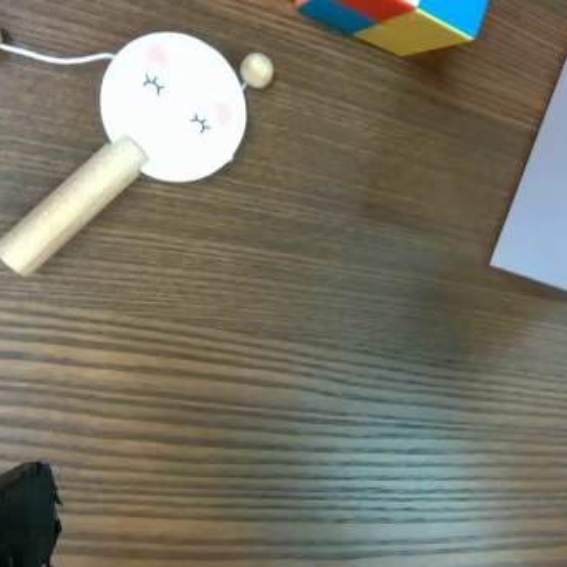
Would the multicoloured puzzle cube remain out ahead of the end effector after it moves 200 mm forward? Write 1 for yes and 0 for no. 0
how much do we translate the arm in the plane normal to the approach direction to target the multicoloured puzzle cube right by 32 mm, up by 76 mm
